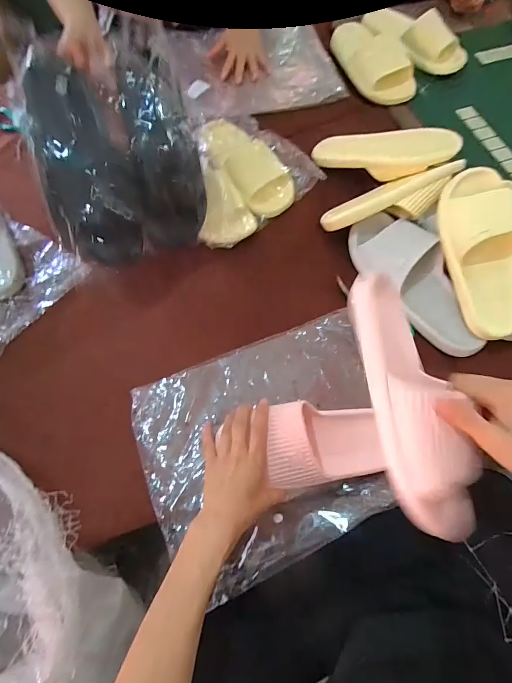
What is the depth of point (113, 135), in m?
0.47
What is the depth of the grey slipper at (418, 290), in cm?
56.8
